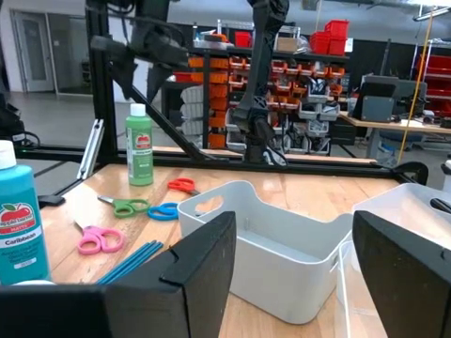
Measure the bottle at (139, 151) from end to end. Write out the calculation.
Actual span ≈ 16.0 cm
Endpoints: (138, 104), (140, 185)
Apparent span = √((140 − 138)² + (185 − 104)²) = 81 px
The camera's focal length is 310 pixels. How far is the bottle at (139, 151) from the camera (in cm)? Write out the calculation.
Depth = focal length × actual span / apparent span = 310 × 16.0 / 81 = 61.2 cm
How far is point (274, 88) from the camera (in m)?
2.251
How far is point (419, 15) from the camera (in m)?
4.238
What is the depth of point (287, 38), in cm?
218.0
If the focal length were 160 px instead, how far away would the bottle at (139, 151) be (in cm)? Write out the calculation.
Depth = focal length × actual span / apparent span = 160 × 16.0 / 81 = 31.6 cm
